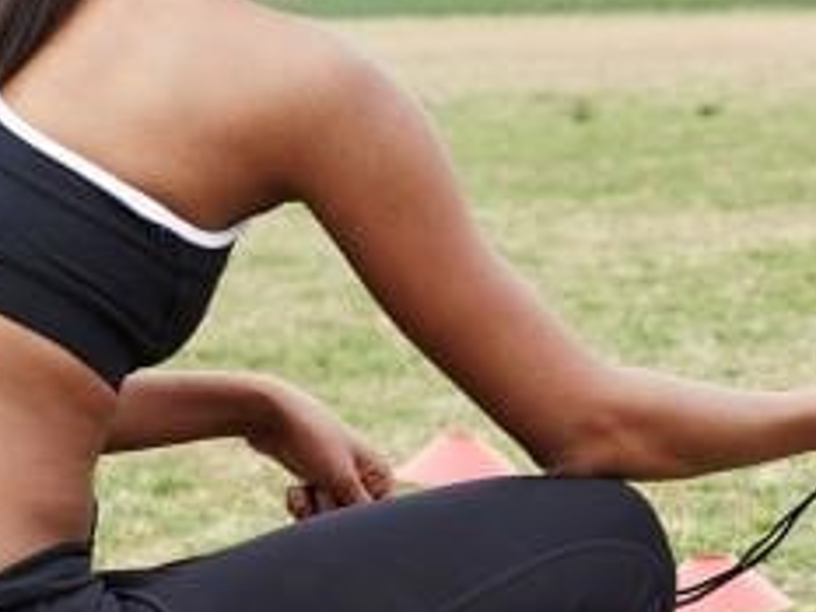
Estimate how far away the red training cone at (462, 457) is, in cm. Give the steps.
Edges: (396, 479), (510, 459)
Physical span ~ 27.0 cm
Span in pixels = sqrt((510 - 396)**2 + (479 - 459)**2) = 116 px
Focal length ~ 3080 px
Depth = focal length * physical span / span in pixels = 3080 * 27.0 / 116 = 716.9 cm
